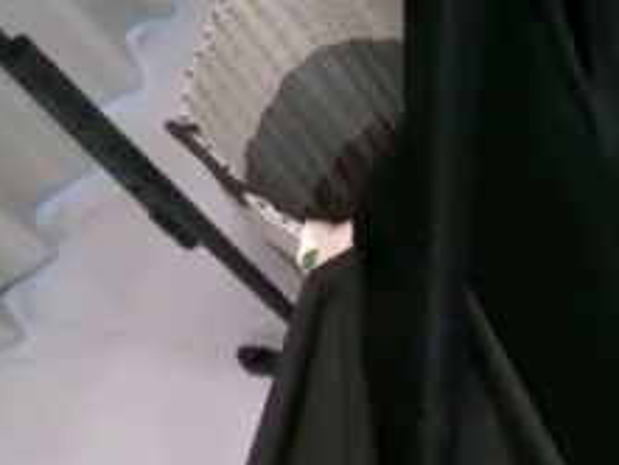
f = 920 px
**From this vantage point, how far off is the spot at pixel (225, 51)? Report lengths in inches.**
46.0 in

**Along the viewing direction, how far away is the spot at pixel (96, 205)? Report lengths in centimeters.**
172.8 cm

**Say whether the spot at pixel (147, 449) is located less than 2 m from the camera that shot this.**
yes

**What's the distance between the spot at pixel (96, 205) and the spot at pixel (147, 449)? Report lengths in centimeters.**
53.2 cm

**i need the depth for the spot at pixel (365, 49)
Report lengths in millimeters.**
1226 mm

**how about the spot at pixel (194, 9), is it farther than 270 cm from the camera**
no

